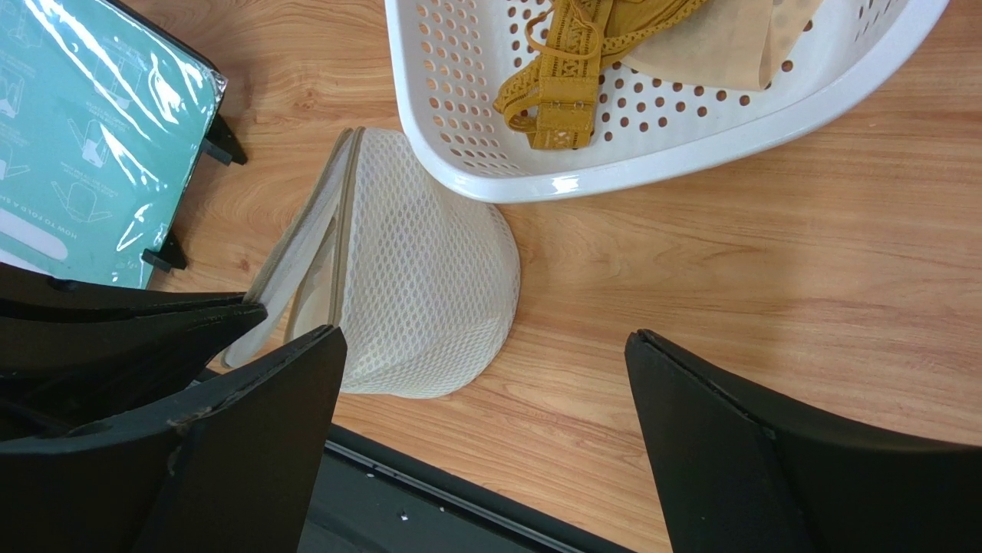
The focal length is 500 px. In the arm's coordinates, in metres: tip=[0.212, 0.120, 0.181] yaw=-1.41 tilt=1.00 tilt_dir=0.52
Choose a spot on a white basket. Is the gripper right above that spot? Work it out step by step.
White basket: at (670, 131)
Where the gripper would land: (625, 309)
Error right in the image ≈ 0.029 m
Error up in the image ≈ 0.102 m
Image right, in the arm's axes = (cos(yaw), sin(yaw)) = (cos(-1.41), sin(-1.41)) = (0.160, -0.987)
Image up, in the arm's axes = (-sin(yaw), cos(yaw)) = (0.987, 0.160)
Move = error right * image right + error up * image up = 0.029 * (0.160, -0.987) + 0.102 * (0.987, 0.160) = (0.105, -0.012) m
New position = tip + move = (0.212, 0.120) + (0.105, -0.012) = (0.317, 0.108) m
Distance to move = sqrt(0.105^2 + (-0.012)^2) = 0.106 m
Lined up (within 0.02 m)? 0.106 >= 0.02, so no
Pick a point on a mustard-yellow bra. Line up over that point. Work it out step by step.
Mustard-yellow bra: at (598, 28)
Where the gripper would land: (625, 309)
Error right in the image ≈ -0.002 m
Error up in the image ≈ 0.155 m
Image right, in the arm's axes = (cos(yaw), sin(yaw)) = (cos(-1.41), sin(-1.41)) = (0.160, -0.987)
Image up, in the arm's axes = (-sin(yaw), cos(yaw)) = (0.987, 0.160)
Move = error right * image right + error up * image up = -0.002 * (0.160, -0.987) + 0.155 * (0.987, 0.160) = (0.153, 0.027) m
New position = tip + move = (0.212, 0.120) + (0.153, 0.027) = (0.365, 0.147) m
Distance to move = sqrt(0.153^2 + 0.027^2) = 0.155 m
Lined up before the move (within 0.02 m)? 0.155 >= 0.02, so no
